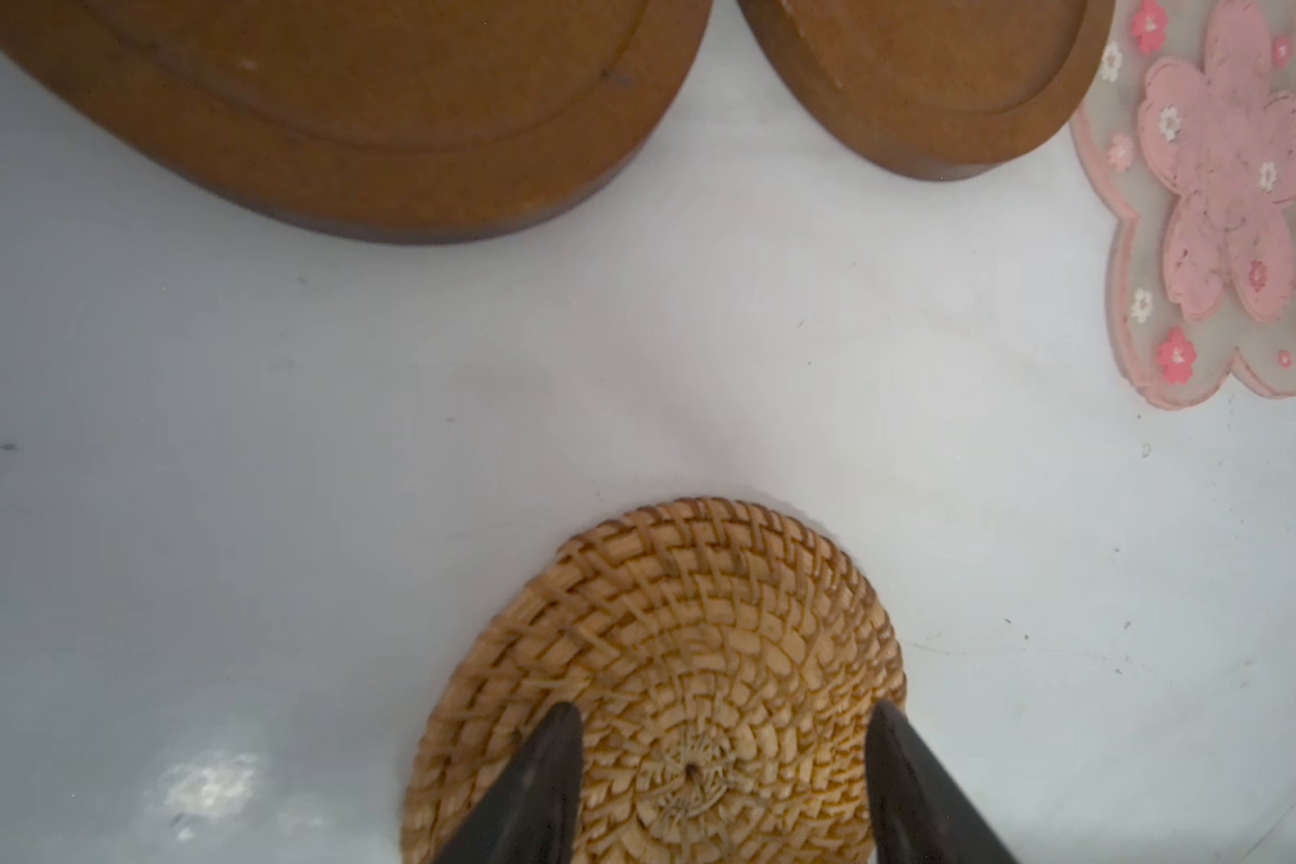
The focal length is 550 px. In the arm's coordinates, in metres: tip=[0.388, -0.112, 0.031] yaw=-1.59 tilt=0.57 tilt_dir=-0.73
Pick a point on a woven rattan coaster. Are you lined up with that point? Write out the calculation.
Woven rattan coaster: pixel (661, 712)
Going straight down, the gripper lands at: (679, 685)
Error right in the picture: about -0.004 m
Error up in the picture: about -0.005 m
Picture right, in the arm's axes = (cos(yaw), sin(yaw)) = (cos(-1.59), sin(-1.59)) = (-0.019, -1.000)
Picture up, in the arm's axes = (-sin(yaw), cos(yaw)) = (1.000, -0.019)
Move = error right * picture right + error up * picture up = -0.004 * (-0.019, -1.000) + (-0.005) * (1.000, -0.019) = (-0.005, 0.004) m
New position = tip + move = (0.388, -0.112) + (-0.005, 0.004) = (0.383, -0.108) m
Length of the move = sqrt((-0.005)^2 + 0.004^2) = 0.006 m
Lined up (within 0.02 m)? 0.006 < 0.02, so yes
